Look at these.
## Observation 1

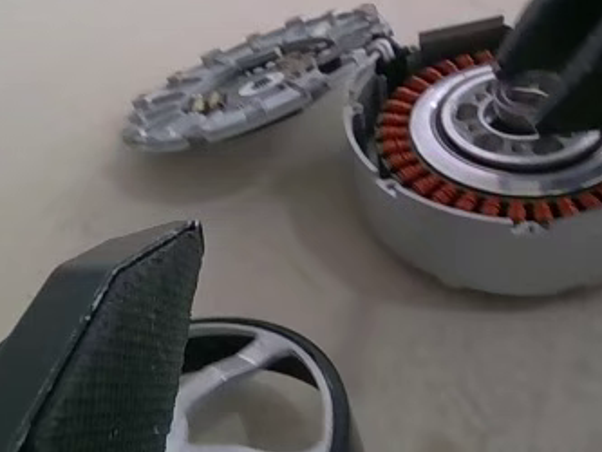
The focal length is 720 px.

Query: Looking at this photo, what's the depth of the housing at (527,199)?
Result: The image puts the housing at (527,199) at a depth of 165 millimeters.
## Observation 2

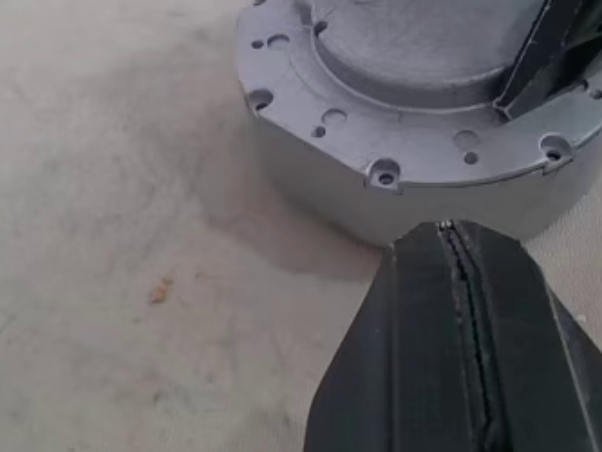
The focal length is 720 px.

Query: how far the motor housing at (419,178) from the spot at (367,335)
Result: Between the motor housing at (419,178) and the spot at (367,335), the distance is 71 millimeters.
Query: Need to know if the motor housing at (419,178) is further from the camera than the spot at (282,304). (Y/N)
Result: N
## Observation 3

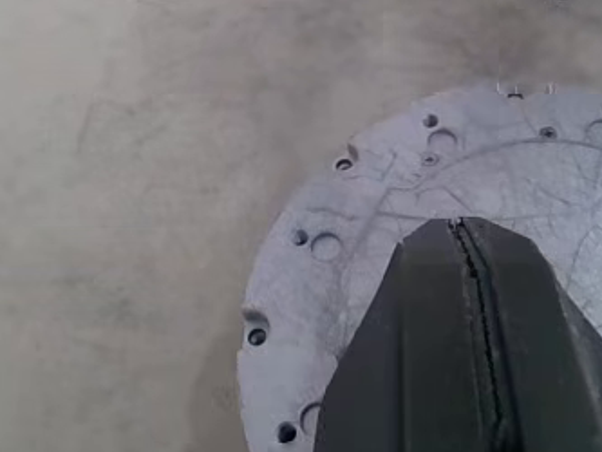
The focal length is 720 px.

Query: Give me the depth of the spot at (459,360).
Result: The distance between the lens and the spot at (459,360) is 65 millimeters.
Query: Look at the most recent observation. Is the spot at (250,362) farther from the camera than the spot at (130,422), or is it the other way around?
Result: Comparing the spot at (250,362) with the spot at (130,422), the object at greater depth is the spot at (130,422).
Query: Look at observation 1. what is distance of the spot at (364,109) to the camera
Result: Measured from the camera, the spot at (364,109) is 200 millimeters away.
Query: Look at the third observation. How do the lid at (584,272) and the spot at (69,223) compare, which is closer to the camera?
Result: Comparing how far the lid at (584,272) and the spot at (69,223) are from the camera, the nearer is the lid at (584,272).
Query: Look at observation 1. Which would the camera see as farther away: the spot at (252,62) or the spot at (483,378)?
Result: For the spot at (252,62) versus the spot at (483,378), the deeper object is the spot at (252,62).
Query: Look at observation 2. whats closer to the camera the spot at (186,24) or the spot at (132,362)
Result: Of the spot at (186,24) and the spot at (132,362), nearest the camera position is the spot at (132,362).
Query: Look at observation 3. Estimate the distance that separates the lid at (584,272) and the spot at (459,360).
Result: As the crow flies, the lid at (584,272) to the spot at (459,360) is 46 millimeters.
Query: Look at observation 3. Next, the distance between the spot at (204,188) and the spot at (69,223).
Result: The distance of the spot at (204,188) from the spot at (69,223) is about 28 millimeters.
